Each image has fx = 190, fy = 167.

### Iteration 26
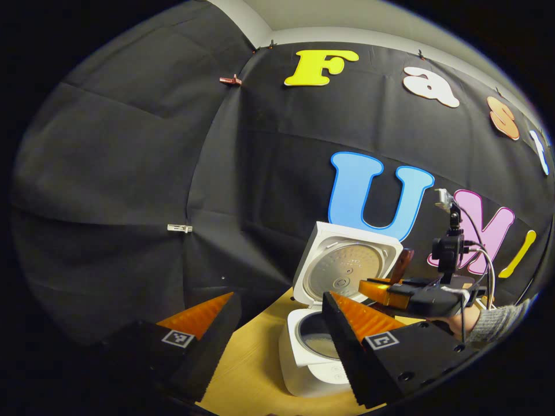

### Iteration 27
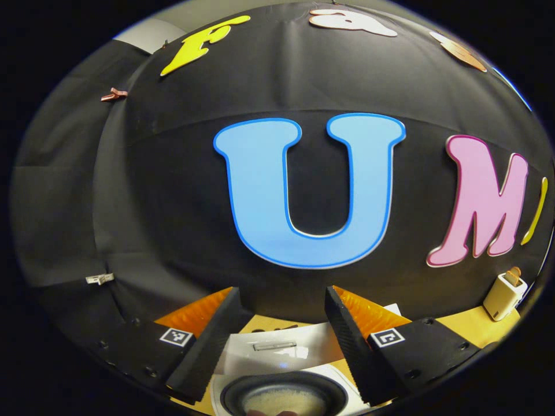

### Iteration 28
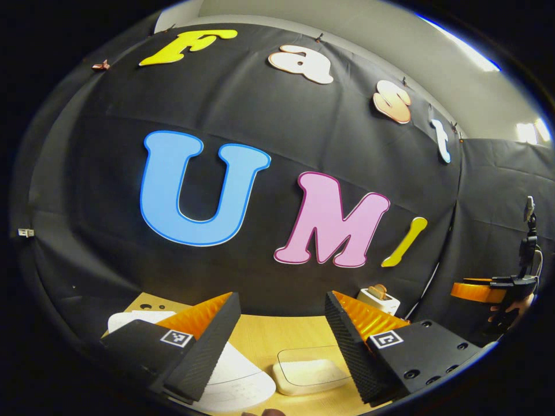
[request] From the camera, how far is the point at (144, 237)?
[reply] From the lens, the point at (144, 237) is about 42.0 centimeters away.
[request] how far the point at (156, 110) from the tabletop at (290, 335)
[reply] In the real scene, the point at (156, 110) and the tabletop at (290, 335) are separated by 93.2 centimeters, point to point.
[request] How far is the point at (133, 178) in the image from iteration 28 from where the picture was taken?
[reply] Relative to the camera, the point at (133, 178) in the image from iteration 28 sits at a depth of 38.1 centimeters.
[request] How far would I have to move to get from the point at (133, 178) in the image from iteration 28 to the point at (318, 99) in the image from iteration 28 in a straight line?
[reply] The distance separating the point at (133, 178) in the image from iteration 28 and the point at (318, 99) in the image from iteration 28 is roughly 59.5 centimeters.
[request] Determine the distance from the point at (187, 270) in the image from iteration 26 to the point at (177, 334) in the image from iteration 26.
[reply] Measured point to point, the point at (187, 270) in the image from iteration 26 and the point at (177, 334) in the image from iteration 26 are 66.8 centimeters apart.
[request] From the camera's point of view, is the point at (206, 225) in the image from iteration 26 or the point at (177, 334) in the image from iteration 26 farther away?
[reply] For the point at (177, 334) in the image from iteration 26 versus the point at (206, 225) in the image from iteration 26, the deeper object is the point at (206, 225) in the image from iteration 26.
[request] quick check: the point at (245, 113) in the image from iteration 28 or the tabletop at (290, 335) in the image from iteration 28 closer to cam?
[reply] Out of the point at (245, 113) in the image from iteration 28 and the tabletop at (290, 335) in the image from iteration 28, closest to the camera is the point at (245, 113) in the image from iteration 28.
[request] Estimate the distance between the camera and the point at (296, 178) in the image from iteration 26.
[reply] Along the camera's viewing axis, the point at (296, 178) in the image from iteration 26 is 62.2 centimeters out.
